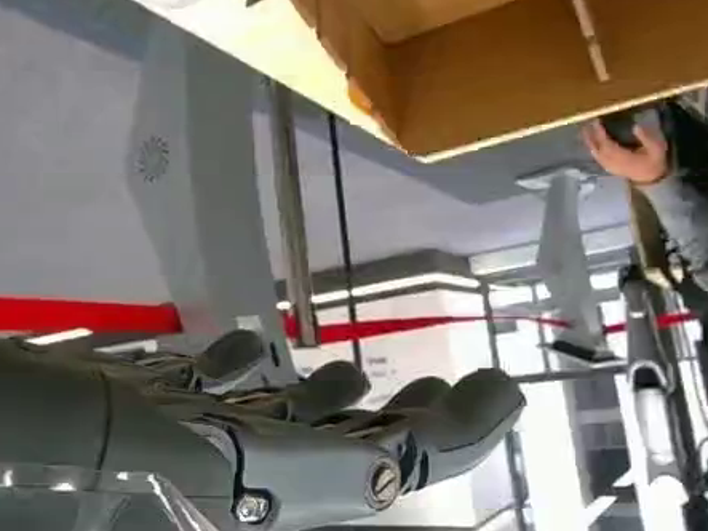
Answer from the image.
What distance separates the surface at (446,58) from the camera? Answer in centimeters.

32.2 centimeters

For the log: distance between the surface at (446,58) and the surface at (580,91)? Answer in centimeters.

6.4 centimeters

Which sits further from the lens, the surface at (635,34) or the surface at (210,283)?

The surface at (210,283)

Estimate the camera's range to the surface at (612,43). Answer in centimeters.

29.0 centimeters

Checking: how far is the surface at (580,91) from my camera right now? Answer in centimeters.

29.2 centimeters

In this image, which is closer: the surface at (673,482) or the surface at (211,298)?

The surface at (211,298)

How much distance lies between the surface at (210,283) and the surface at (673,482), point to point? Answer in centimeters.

130.1 centimeters

